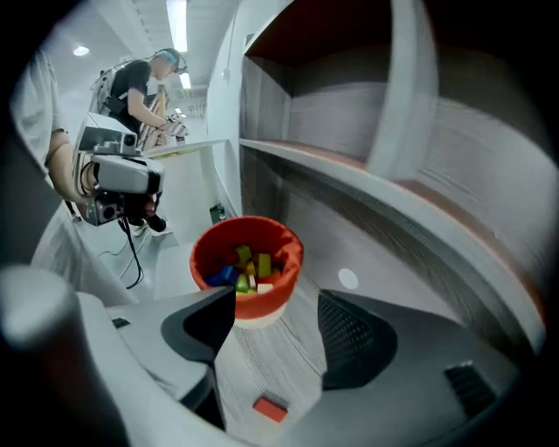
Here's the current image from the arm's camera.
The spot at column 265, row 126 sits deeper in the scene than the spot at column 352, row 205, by 7.0 cm.
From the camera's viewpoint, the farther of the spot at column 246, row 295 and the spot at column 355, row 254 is the spot at column 355, row 254.
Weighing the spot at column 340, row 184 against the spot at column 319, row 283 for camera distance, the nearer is the spot at column 340, row 184.
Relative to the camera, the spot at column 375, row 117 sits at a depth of 13.1 cm.
